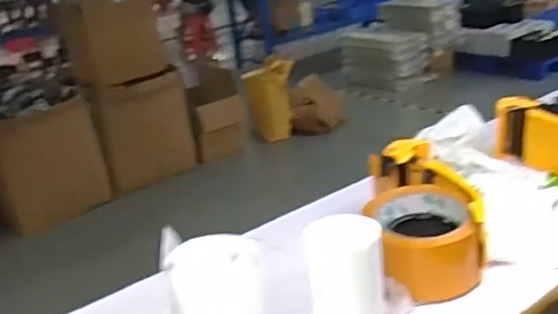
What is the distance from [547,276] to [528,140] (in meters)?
0.23

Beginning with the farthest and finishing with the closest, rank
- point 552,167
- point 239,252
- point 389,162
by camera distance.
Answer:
point 552,167 → point 389,162 → point 239,252

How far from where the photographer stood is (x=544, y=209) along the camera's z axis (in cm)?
65.0

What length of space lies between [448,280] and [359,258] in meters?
0.14

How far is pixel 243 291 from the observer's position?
46.9cm

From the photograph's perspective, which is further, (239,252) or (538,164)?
(538,164)

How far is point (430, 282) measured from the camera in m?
0.55

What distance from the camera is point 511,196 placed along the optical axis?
67.0 cm

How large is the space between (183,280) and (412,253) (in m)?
0.20

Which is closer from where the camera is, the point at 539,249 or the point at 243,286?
the point at 243,286

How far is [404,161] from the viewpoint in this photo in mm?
637

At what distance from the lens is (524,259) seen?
0.60 metres

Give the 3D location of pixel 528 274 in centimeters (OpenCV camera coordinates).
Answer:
(22.4, 10.5, 57.4)

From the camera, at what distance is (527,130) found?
0.76 m

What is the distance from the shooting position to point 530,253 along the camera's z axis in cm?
60.3

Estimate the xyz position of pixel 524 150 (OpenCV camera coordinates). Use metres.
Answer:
(0.292, -0.008, 0.765)

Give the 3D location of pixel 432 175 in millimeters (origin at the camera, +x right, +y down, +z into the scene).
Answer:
(151, 18, 637)

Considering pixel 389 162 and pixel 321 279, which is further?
pixel 389 162

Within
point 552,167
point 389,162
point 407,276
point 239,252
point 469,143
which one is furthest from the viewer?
point 469,143

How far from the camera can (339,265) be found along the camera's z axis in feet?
1.52

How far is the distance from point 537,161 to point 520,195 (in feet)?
0.34

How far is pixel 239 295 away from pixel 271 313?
0.03 meters

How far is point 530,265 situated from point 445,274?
0.319 ft
